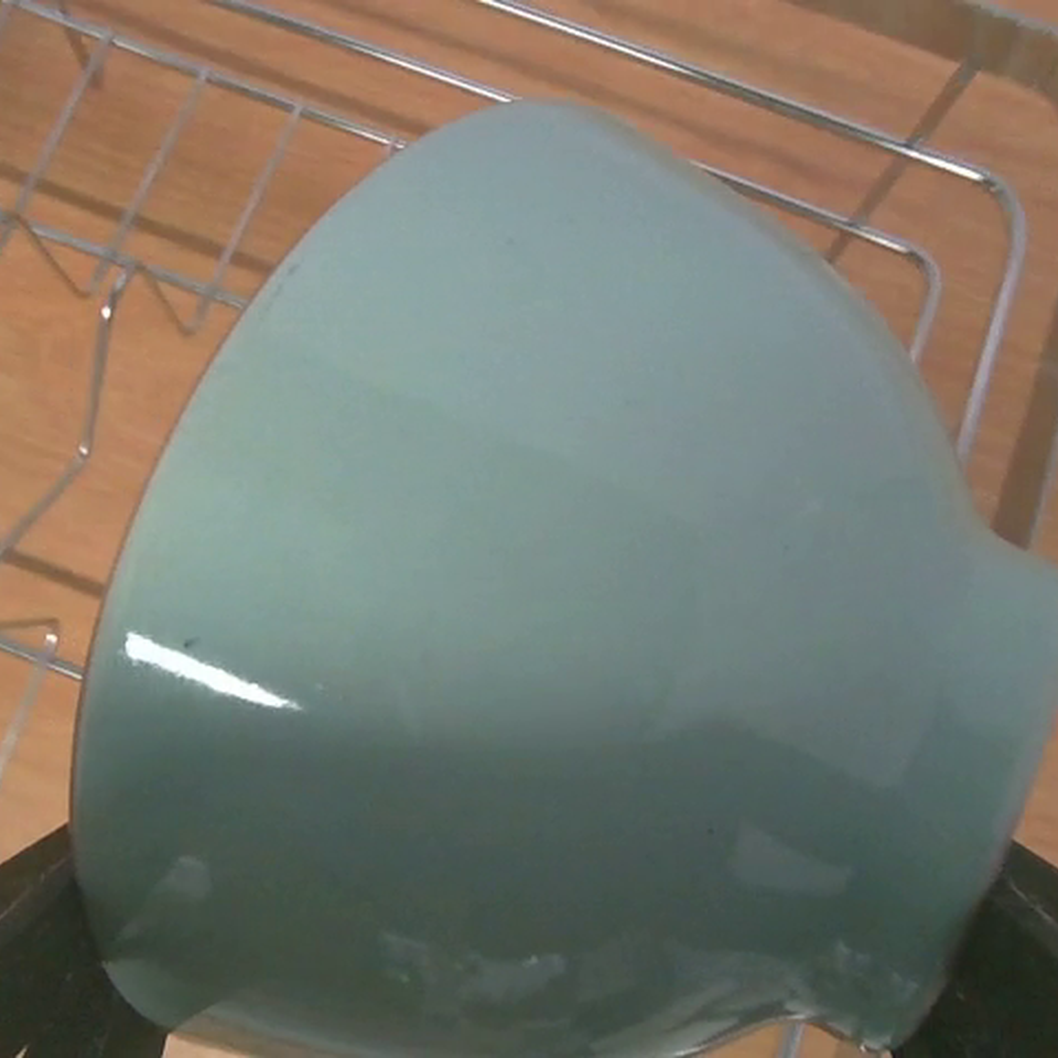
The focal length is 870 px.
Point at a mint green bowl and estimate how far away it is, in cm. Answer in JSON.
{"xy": [576, 571], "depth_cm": 6.3}
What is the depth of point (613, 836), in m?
0.063
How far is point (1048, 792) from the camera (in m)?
0.251
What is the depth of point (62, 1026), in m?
0.070
